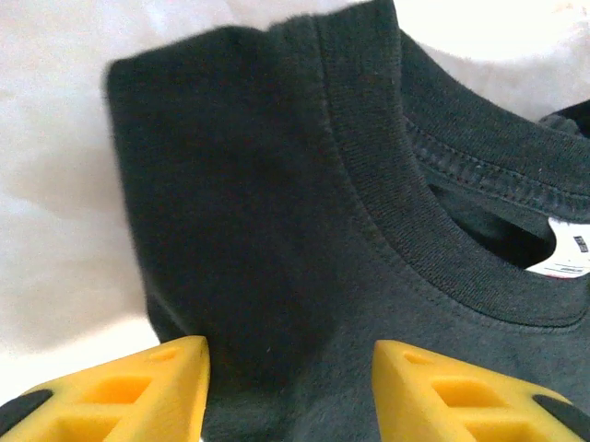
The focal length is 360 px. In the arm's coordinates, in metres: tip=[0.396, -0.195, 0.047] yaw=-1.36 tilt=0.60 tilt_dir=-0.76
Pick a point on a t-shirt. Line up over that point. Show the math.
T-shirt: pixel (330, 200)
Going straight down, the gripper lands at: (270, 337)
Gap right in the image: about 0.020 m
Gap up in the image: about 0.039 m
Image right, in the arm's axes = (cos(yaw), sin(yaw)) = (cos(-1.36), sin(-1.36)) = (0.209, -0.978)
Image up, in the arm's axes = (-sin(yaw), cos(yaw)) = (0.978, 0.209)
Move = gap right * image right + gap up * image up = 0.020 * (0.209, -0.978) + 0.039 * (0.978, 0.209) = (0.042, -0.011) m
New position = tip + move = (0.396, -0.195) + (0.042, -0.011) = (0.438, -0.206) m
Distance to move = sqrt(0.042^2 + (-0.011)^2) = 0.043 m
Lined up to begin with (within 0.02 m)? 0.043 >= 0.02, so no
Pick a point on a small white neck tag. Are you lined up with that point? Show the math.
Small white neck tag: pixel (568, 262)
Going straight down, the gripper lands at: (270, 337)
Gap right in the image: about 0.109 m
Gap up in the image: about 0.016 m
Image right, in the arm's axes = (cos(yaw), sin(yaw)) = (cos(-1.36), sin(-1.36)) = (0.209, -0.978)
Image up, in the arm's axes = (-sin(yaw), cos(yaw)) = (0.978, 0.209)
Move = gap right * image right + gap up * image up = 0.109 * (0.209, -0.978) + 0.016 * (0.978, 0.209) = (0.038, -0.103) m
New position = tip + move = (0.396, -0.195) + (0.038, -0.103) = (0.434, -0.298) m
Distance to move = sqrt(0.038^2 + (-0.103)^2) = 0.110 m
Lined up (within 0.02 m)? 0.110 >= 0.02, so no
